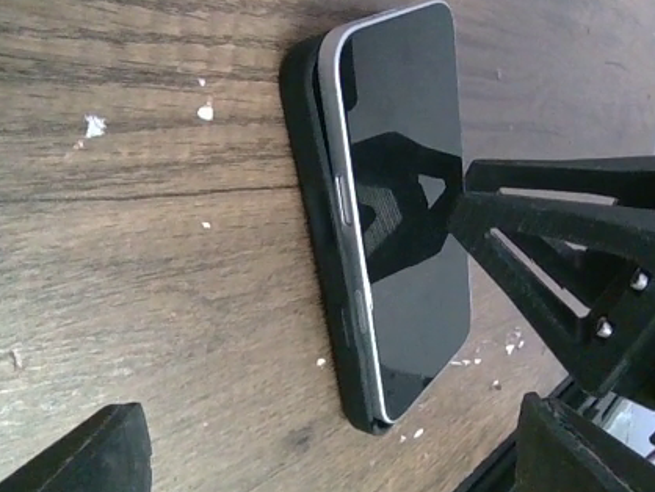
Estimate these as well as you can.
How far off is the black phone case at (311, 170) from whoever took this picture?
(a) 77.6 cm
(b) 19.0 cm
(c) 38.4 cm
(b)

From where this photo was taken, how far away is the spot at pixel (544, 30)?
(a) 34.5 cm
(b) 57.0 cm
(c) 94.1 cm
(a)

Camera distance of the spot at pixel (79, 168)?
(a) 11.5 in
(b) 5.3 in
(b)

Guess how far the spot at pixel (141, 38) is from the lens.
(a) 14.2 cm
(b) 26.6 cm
(a)

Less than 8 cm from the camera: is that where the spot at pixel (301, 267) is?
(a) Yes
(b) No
(b)

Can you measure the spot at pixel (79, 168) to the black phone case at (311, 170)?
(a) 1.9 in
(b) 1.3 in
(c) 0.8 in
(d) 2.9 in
(d)

